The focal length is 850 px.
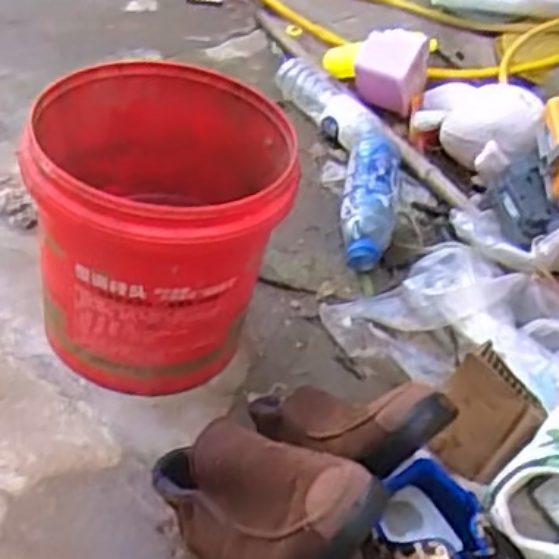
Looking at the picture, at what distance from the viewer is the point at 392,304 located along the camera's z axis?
1.000 metres

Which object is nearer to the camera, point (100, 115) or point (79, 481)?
point (79, 481)

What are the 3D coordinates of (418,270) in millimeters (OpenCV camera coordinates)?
(168, -11, 1042)

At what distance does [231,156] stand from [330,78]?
1.345 feet

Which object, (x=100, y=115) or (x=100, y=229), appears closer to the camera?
(x=100, y=229)

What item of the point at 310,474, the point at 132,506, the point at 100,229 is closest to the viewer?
the point at 310,474

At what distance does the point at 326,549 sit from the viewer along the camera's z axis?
55.7 cm

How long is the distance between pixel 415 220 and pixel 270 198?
0.419 metres

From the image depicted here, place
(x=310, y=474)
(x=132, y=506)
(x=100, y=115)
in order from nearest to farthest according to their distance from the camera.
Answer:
(x=310, y=474) → (x=132, y=506) → (x=100, y=115)

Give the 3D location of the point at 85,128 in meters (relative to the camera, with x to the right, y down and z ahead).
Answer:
(-0.208, -0.163, 0.896)

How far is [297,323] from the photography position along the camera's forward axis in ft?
3.300

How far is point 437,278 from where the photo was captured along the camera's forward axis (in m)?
1.027

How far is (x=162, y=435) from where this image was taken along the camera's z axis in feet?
2.837

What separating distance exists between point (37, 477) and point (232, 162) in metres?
0.389

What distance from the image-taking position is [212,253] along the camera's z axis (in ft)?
2.493

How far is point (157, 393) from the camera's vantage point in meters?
0.891

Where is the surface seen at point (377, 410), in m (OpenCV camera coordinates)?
(0.071, 0.094, 0.623)

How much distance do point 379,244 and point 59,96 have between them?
43.2cm

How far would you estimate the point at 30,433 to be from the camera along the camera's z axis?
2.749 ft

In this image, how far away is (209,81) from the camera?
2.933 ft

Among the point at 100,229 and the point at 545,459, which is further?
the point at 100,229

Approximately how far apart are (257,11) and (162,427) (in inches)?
33.32

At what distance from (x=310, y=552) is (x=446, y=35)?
3.695 feet
